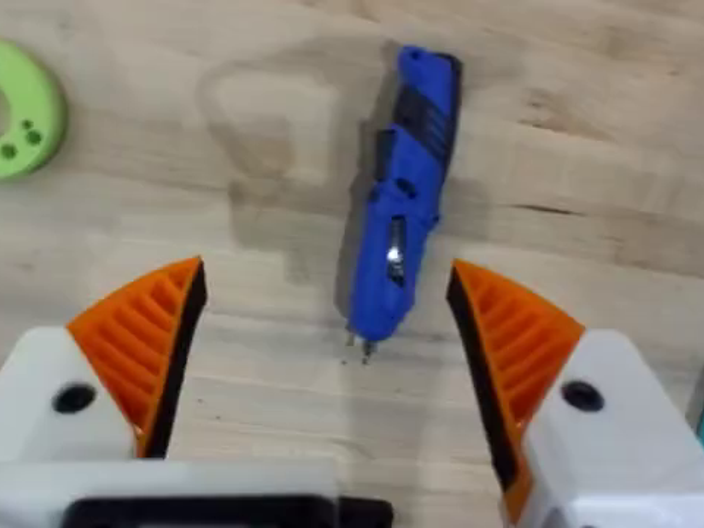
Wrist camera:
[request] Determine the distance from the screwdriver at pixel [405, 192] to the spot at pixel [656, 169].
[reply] Around 21.2 centimeters
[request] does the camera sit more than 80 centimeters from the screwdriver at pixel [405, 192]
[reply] Nope
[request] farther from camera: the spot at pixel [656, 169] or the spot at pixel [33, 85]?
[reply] The spot at pixel [656, 169]
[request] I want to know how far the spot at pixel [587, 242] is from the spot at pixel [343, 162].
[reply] Around 20.7 centimeters
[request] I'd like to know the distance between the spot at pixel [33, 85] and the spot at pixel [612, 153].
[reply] Around 41.2 centimeters
